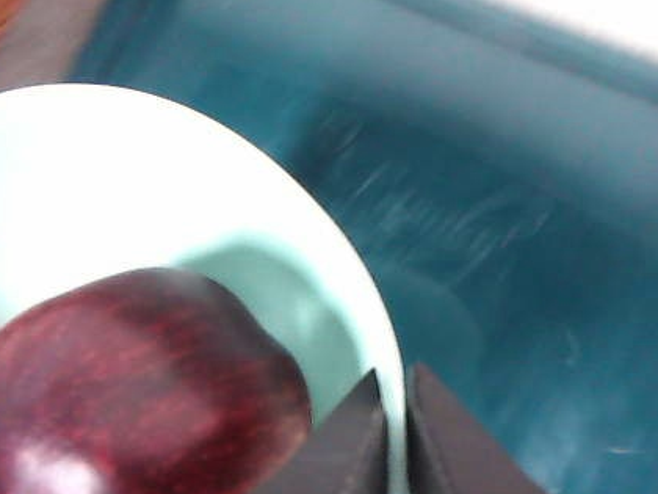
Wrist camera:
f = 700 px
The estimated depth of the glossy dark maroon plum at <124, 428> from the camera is 12.1 centimeters.
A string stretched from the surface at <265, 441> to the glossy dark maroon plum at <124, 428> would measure 2.4 centimeters.
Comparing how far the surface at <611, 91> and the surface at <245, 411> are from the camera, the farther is the surface at <611, 91>.
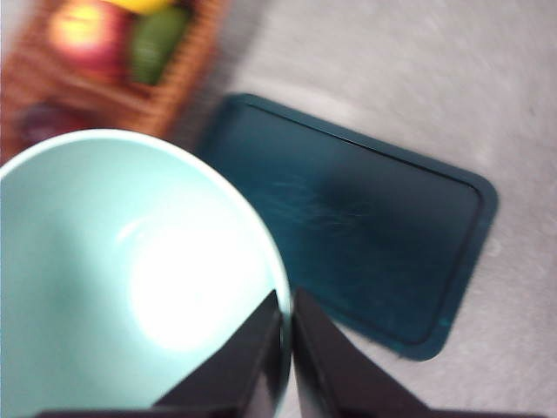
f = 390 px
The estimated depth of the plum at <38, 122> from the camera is 34.9 centimeters.
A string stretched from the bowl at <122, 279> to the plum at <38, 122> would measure 25.8 centimeters.
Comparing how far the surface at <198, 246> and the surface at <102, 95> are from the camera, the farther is the surface at <102, 95>.
